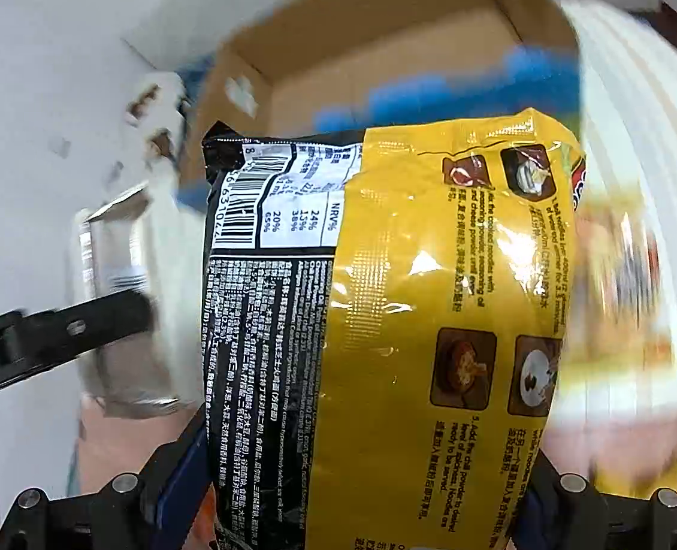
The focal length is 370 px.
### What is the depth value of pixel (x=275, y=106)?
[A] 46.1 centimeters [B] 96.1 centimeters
A

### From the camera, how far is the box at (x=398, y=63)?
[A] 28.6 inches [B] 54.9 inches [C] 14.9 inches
C

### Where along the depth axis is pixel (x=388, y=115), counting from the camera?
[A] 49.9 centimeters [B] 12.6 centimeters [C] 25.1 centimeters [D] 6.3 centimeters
C

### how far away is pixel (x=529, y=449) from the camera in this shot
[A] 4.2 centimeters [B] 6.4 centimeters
B

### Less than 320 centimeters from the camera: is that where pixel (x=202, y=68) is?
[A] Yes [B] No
A

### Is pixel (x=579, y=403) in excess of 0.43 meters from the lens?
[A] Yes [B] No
B

